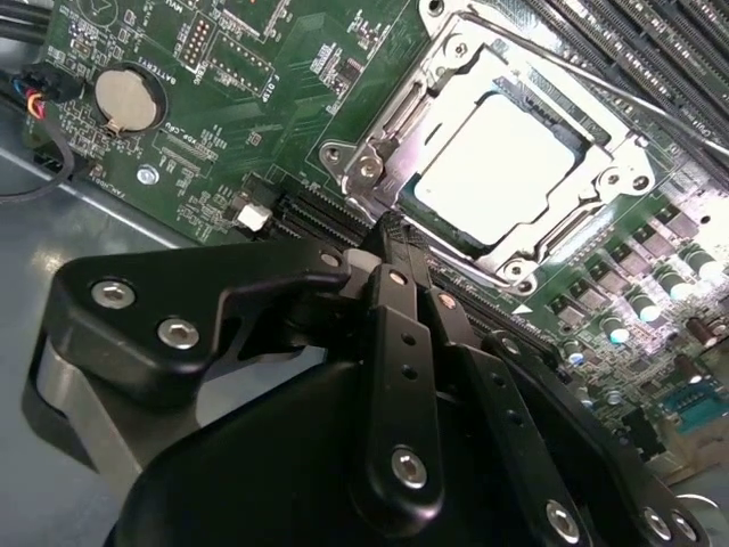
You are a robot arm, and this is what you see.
Prompt: Report the point-to-point distance between the cpu cover at (456,86) and the motherboard at (286,68).
Response: Estimated: 54mm.

Prompt: From this vantage point, how far off is the thin locking lever at (592,80)?
Response: Depth: 141mm.

Prompt: What's the distance to the cpu cover at (456,86) from the camera position?
Response: The depth is 139mm.

Prompt: please estimate depth for the motherboard at (286,68)
Response: It's roughly 145mm from the lens.

Prompt: Between the thin locking lever at (592,80) and point (422,130), what's the distance?
Response: roughly 55mm

Prompt: Tell me the distance between the camera and point (396,434).
Response: Somewhere near 67mm.

